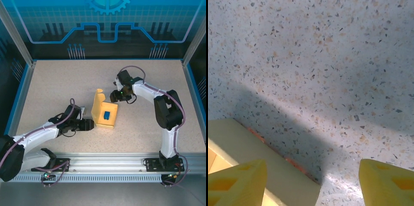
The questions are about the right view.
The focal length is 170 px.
Prompt: How much farther forward along the tool axis is the box located at [236, 146] than the fingertips (mm)? Use a full sentence.
Response: The gripper's remaining advance to be level with the box located at [236, 146] is 29 mm.

Prompt: Within 31 mm, is the end effector aimed at the box located at [236, 146]?
Response: No.

